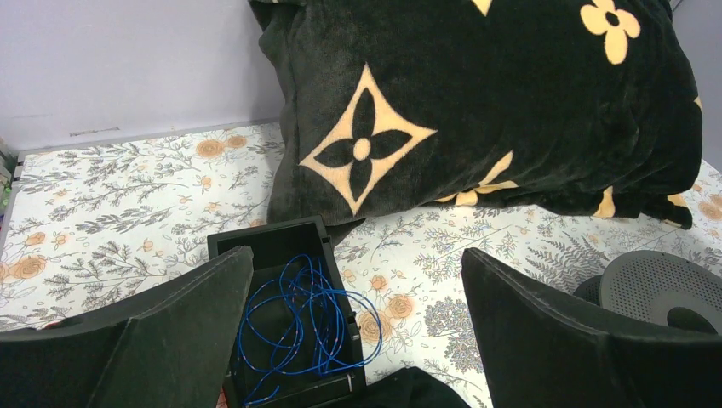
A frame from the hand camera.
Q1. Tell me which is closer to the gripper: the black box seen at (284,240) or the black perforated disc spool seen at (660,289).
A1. black box

